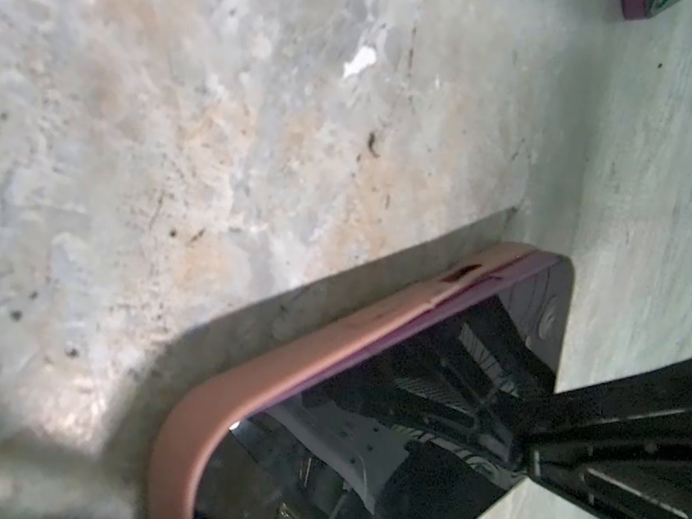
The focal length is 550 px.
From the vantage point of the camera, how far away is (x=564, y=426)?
18.9cm

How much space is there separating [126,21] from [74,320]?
0.040 meters

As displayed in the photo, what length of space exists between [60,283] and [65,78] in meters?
0.026

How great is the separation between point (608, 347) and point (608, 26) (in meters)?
0.158

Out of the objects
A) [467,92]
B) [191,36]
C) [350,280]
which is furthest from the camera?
[467,92]

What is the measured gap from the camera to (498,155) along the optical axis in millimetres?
180

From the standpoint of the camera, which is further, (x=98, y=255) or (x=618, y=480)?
(x=618, y=480)

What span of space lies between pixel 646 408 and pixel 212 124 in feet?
0.503

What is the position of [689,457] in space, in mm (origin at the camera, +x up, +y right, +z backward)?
(-47, 83, -171)

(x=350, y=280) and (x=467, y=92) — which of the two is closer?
(x=350, y=280)

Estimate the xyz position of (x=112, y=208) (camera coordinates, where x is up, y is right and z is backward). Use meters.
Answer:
(0.007, -0.033, -0.074)

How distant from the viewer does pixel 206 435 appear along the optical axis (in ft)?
0.269

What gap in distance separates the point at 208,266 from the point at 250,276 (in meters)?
0.011

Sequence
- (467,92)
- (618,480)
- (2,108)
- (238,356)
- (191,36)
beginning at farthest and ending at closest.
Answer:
(618,480)
(467,92)
(238,356)
(191,36)
(2,108)

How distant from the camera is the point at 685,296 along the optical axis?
0.496 metres

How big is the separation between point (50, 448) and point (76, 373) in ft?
0.035

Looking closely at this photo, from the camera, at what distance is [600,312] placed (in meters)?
0.304

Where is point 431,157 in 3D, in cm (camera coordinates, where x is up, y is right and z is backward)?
(2.3, 1.9, -14.7)

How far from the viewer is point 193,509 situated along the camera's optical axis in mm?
80

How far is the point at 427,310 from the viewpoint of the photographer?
0.132m

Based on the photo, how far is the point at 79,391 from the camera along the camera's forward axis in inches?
2.89

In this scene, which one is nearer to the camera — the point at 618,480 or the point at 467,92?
the point at 467,92

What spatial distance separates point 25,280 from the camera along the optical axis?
64 mm
